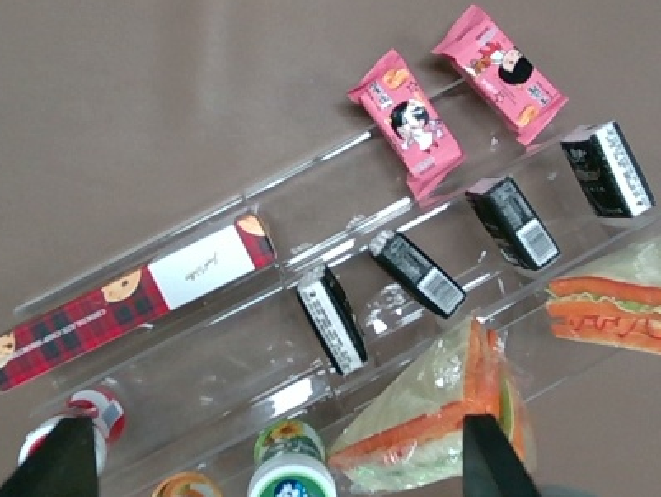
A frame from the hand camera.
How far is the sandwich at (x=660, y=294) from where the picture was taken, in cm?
38.9 cm

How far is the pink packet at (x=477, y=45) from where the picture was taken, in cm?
55.4 cm

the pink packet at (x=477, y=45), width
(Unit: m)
0.051 m

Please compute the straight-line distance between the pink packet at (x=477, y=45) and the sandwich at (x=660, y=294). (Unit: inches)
10.4 in

